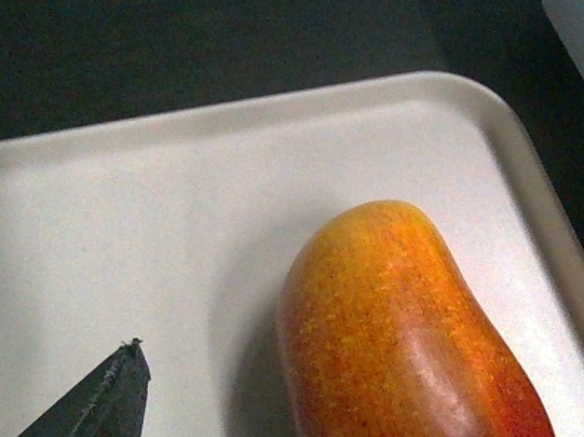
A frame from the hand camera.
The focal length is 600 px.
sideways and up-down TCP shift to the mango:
right by 0.008 metres; down by 0.023 metres
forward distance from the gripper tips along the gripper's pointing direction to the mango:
0.014 metres
